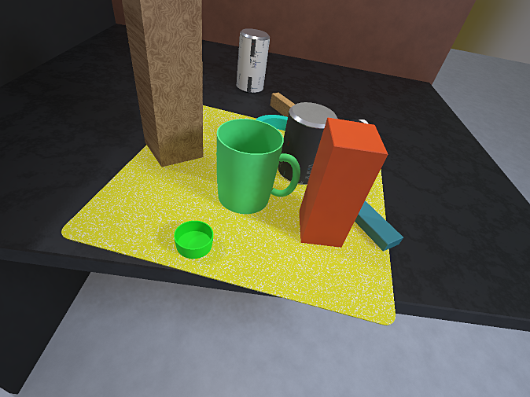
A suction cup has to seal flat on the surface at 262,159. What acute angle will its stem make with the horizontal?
0°
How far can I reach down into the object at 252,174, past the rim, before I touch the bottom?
10.1 centimeters
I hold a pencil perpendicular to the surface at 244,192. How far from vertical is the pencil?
87°
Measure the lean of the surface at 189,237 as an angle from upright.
89°
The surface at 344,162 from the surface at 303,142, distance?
13.8 centimeters
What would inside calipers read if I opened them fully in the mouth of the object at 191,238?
4.3 centimeters
